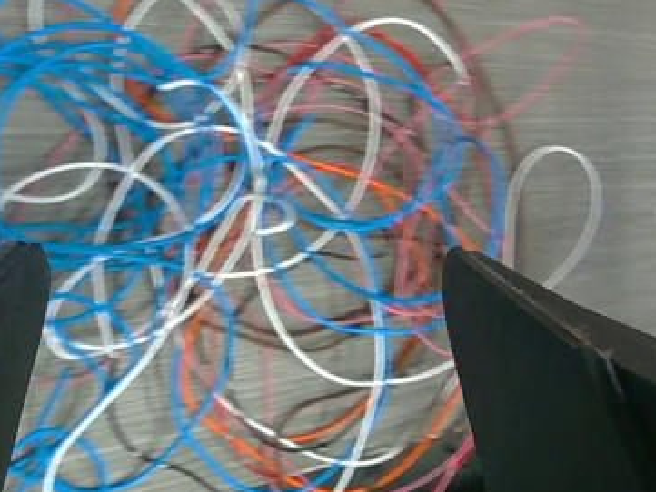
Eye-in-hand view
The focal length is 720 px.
**Question:** How far is point column 364, row 282 from me, looking through this camera?
**Answer:** 31.7 cm

**Question:** Camera distance of point column 282, row 443?
**Answer:** 30.4 cm

**Question:** What distance is there between point column 364, row 282 and point column 351, row 485?
**Answer:** 9.1 cm

**Question:** Estimate the distance that separates point column 282, row 443 and point column 596, row 322.
**Answer:** 22.1 cm

